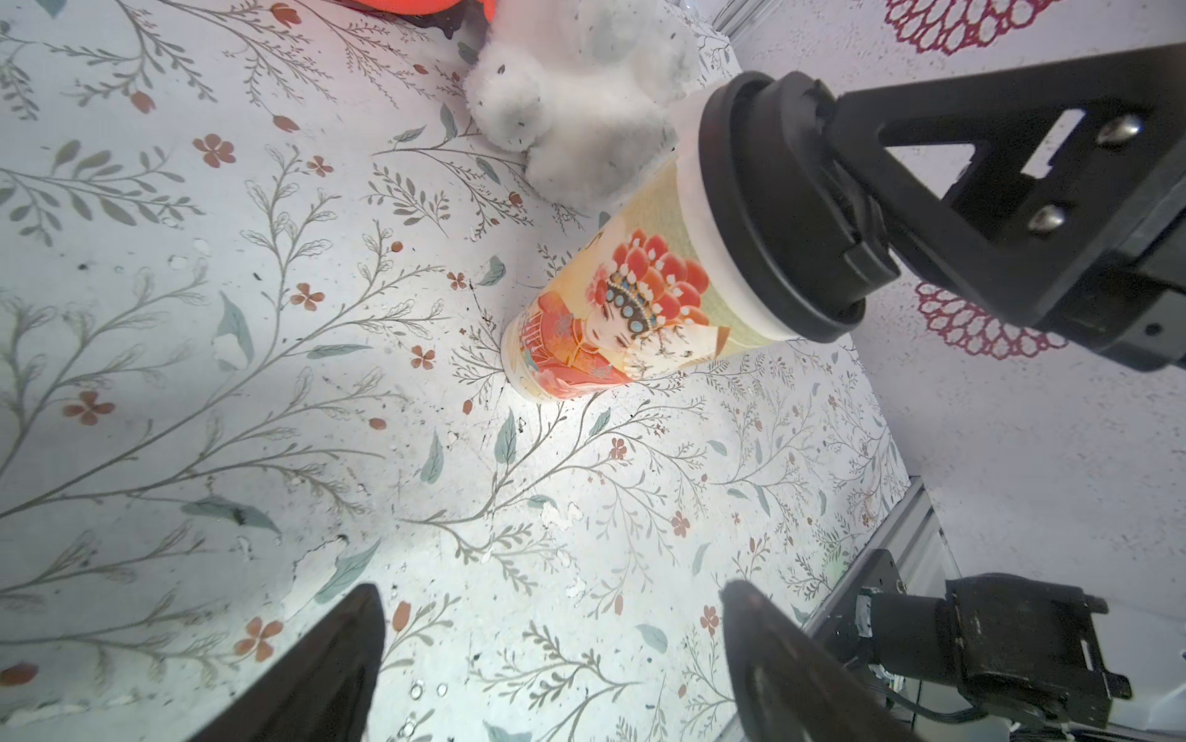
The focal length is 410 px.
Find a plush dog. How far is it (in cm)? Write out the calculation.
Position in the image: (578, 73)
Edge pixels: (468, 104), (666, 104)
Size in the image = 666 − 468 = 198 px
True size ≈ 12.0 cm
Depth = focal length × true size / size in the image = 410 × 12.0 / 198 = 24.8 cm
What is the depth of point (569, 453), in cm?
26.7
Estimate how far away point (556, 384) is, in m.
0.23
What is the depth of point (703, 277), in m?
0.13
